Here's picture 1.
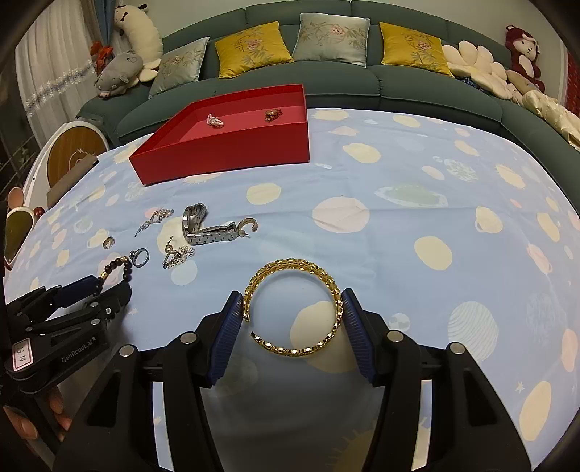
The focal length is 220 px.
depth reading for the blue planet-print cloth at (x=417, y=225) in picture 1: 168 millimeters
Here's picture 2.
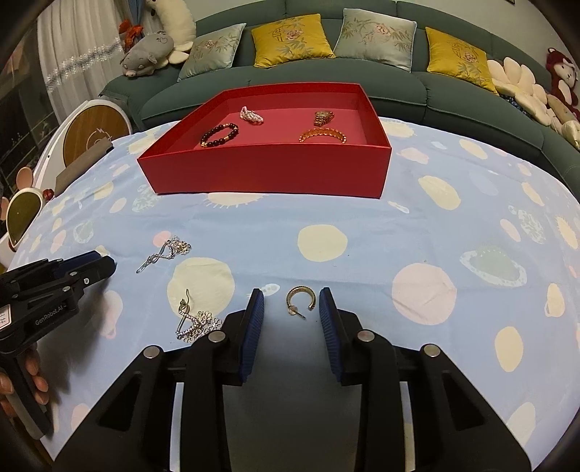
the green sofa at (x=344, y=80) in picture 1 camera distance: 723 millimeters
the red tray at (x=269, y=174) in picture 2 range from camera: 180 millimeters
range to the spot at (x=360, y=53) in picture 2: 815 millimeters
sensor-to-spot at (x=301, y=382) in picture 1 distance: 106 millimeters
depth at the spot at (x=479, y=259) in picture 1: 136 millimeters
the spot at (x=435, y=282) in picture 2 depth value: 124 millimeters
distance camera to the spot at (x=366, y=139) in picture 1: 274 millimeters
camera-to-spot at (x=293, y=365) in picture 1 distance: 113 millimeters
